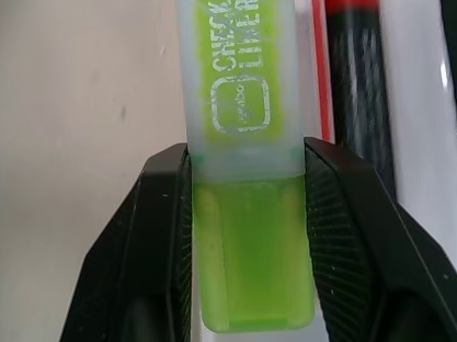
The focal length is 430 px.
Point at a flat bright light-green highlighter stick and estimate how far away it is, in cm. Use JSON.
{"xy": [232, 29], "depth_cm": 8.6}
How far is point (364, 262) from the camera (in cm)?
6.0
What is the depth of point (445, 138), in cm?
13.4
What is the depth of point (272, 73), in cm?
8.6
